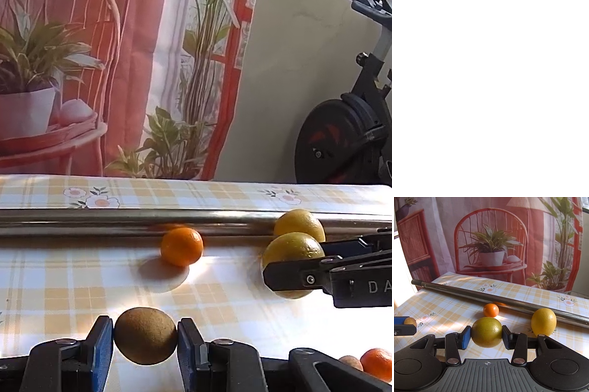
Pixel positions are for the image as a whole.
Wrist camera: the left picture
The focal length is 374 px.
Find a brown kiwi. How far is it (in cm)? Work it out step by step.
Pixel: (146, 336)
Edges: (146, 306), (146, 365)
Size in the image = 365 - 306 = 59 px
Real size ~ 2.4 cm
Distance = focal length * real size / size in the image = 374 * 2.4 / 59 = 15.2 cm
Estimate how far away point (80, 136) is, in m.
0.713
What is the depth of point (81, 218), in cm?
34.4
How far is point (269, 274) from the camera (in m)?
0.225
